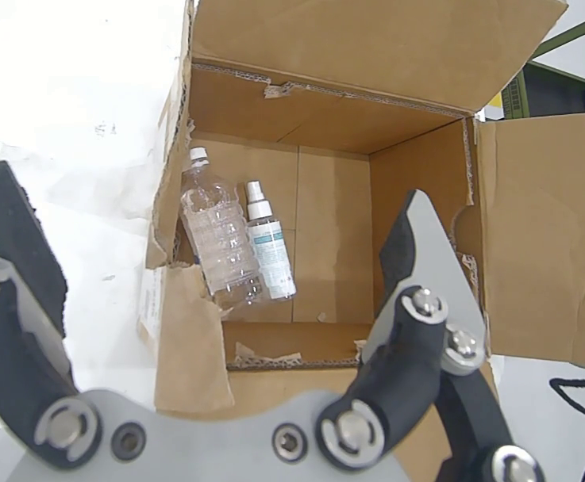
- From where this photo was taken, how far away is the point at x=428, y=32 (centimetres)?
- 31.3 centimetres.
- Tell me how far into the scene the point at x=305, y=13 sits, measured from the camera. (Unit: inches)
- 10.7 inches.
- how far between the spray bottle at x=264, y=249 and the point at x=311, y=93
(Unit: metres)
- 0.179 metres.
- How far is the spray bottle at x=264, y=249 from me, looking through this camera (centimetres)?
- 43.9 centimetres.
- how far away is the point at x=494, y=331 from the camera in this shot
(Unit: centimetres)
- 40.5 centimetres.
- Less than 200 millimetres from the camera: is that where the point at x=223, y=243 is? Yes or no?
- No.
